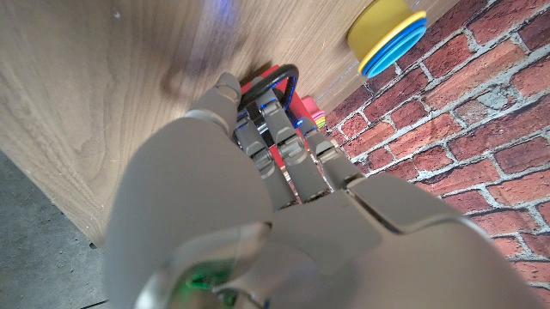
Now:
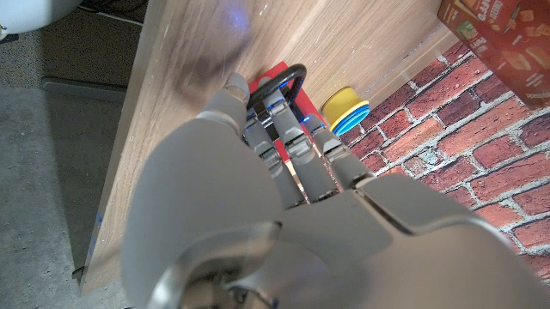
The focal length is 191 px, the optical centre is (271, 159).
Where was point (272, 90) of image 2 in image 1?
moved
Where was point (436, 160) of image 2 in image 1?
[504, 103]
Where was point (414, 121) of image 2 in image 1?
[478, 49]
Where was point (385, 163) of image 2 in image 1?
[426, 112]
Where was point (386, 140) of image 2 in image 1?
[431, 80]
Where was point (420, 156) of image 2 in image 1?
[480, 99]
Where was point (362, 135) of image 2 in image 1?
[397, 76]
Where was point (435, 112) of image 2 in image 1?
[515, 31]
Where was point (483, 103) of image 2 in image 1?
out of view
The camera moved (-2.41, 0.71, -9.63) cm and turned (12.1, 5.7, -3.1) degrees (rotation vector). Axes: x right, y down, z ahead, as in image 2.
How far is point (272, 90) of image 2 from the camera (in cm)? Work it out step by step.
Same point in image 1: it moved, so can't triangulate
Depth ≈ 14.0 cm
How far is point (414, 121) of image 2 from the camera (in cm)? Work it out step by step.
Same point in image 1: (478, 49)
Lens distortion: small, but non-square pixels can throw off triangulation
Depth ≈ 62.9 cm
